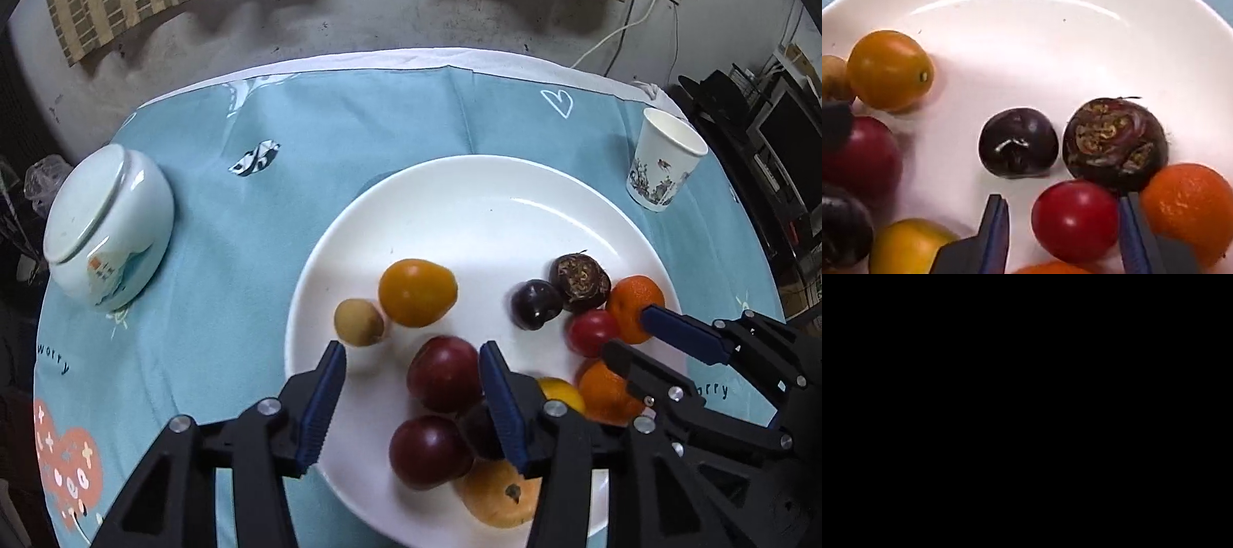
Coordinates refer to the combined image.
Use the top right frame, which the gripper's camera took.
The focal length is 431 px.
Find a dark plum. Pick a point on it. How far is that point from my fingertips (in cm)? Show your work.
Where the fingertips would meet: pixel (1070, 217), depth: about 12.9 cm
Dark plum: pixel (1017, 143), depth: about 16.2 cm
Ahead = object depth - fingertip depth = 16.2 - 12.9 = 3.3 cm
Right of the fingertips: about -2.0 cm
Down from the fingertips: about -2.0 cm
Distance = sqrt(ahead^2 + right^2 + down^2) = sqrt(3.3^2 + (-2.0)^2 + (-2.0)^2) = 4.3 cm
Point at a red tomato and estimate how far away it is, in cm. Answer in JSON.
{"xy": [1076, 220], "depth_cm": 14.0}
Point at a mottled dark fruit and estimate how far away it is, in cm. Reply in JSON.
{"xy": [1113, 143], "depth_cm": 15.8}
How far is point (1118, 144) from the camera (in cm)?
15.8
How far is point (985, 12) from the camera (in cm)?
21.8
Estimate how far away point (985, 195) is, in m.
0.175
